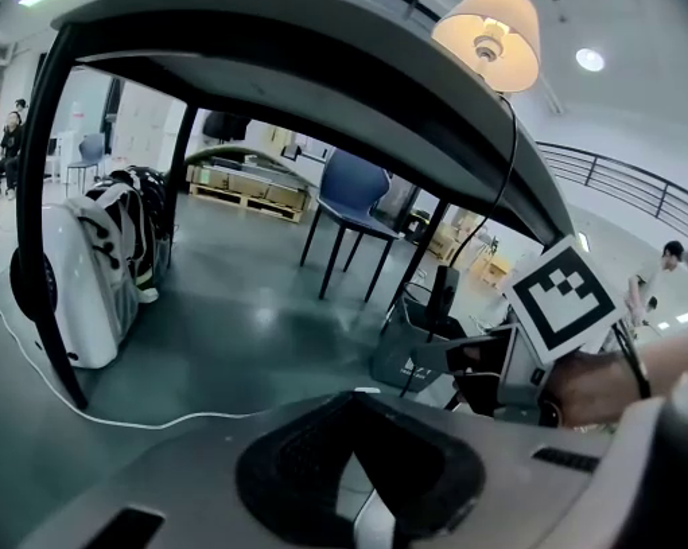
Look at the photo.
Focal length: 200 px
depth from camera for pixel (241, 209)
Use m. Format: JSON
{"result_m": 1.88}
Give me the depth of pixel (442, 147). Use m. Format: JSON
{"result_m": 0.25}
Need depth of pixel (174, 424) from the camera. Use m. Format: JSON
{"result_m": 0.32}
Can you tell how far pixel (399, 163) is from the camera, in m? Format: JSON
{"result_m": 0.67}
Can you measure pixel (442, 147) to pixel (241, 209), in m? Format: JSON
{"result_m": 2.05}
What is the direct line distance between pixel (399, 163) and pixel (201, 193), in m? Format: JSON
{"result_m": 2.01}
